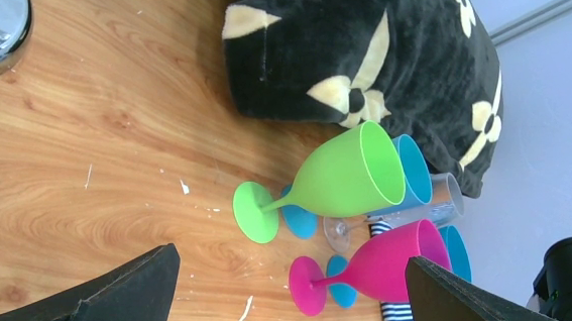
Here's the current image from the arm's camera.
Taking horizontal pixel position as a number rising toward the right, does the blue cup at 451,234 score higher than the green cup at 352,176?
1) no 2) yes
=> 2)
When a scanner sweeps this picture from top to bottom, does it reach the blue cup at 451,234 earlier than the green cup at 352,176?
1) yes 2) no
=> 2)
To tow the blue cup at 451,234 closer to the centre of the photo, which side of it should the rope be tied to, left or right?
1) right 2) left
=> 2)
